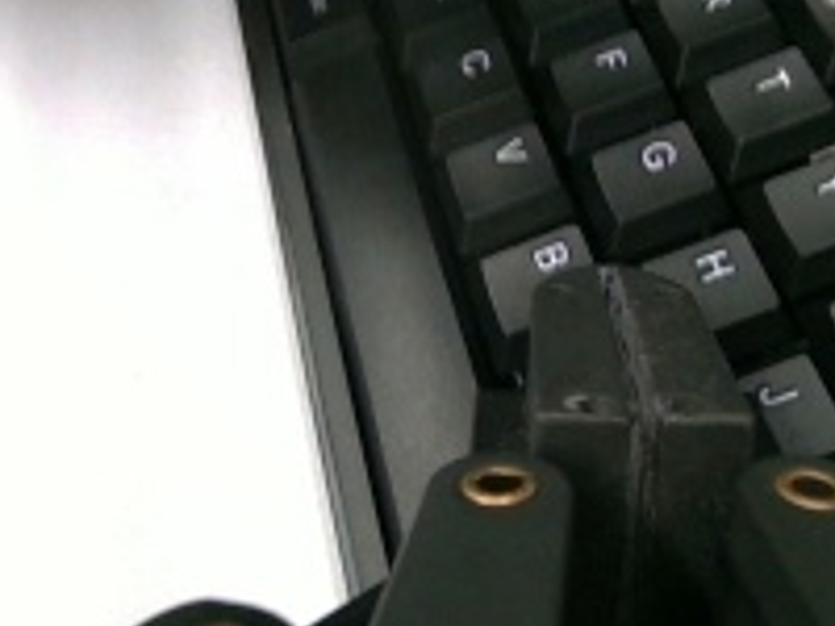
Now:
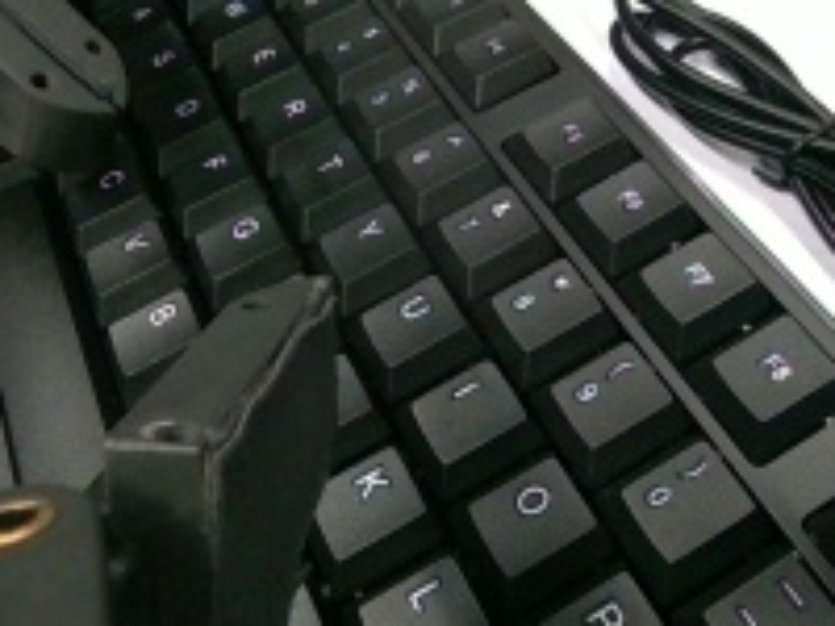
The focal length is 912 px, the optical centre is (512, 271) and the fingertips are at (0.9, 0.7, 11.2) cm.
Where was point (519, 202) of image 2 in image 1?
out of view
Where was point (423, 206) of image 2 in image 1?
out of view
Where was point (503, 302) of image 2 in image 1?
out of view
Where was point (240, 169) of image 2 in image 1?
[644, 71]
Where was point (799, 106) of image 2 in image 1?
out of view
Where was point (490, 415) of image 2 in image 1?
out of view
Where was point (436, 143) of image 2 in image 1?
out of view
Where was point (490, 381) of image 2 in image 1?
out of view
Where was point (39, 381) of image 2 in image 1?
[395, 316]
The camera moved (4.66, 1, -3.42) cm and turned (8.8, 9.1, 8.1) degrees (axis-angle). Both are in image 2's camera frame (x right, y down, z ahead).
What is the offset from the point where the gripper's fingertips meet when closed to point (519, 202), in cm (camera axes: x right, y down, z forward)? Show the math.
Match in image 1: out of view, so can't triangulate
Depth ≈ 15.5 cm
Right of the camera = (x - centre x) × depth / focal length = (519 - 512) × 15.5 / 912 = 0.1 cm
Down from the camera = (y - centre y) × depth / focal length = (202 - 271) × 15.5 / 912 = -1.2 cm
Offset = (right, down, depth) - fingertips = (0.1, -1.2, 15.5) - (0.9, 0.7, 11.2) = (-0.8, -1.9, 4.3) cm
If I closed now, would that point be between the fingertips? no
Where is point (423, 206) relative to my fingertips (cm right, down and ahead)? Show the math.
Match in image 1: out of view, so can't triangulate
Depth ≈ 16.0 cm
Right of the camera = (x - centre x) × depth / focal length = (423 - 512) × 16.0 / 912 = -1.6 cm
Down from the camera = (y - centre y) × depth / focal length = (206 - 271) × 16.0 / 912 = -1.1 cm
Offset = (right, down, depth) - fingertips = (-1.6, -1.1, 16.0) - (0.9, 0.7, 11.2) = (-2.5, -1.8, 4.8) cm
If I closed now, would that point be between the fingertips? no
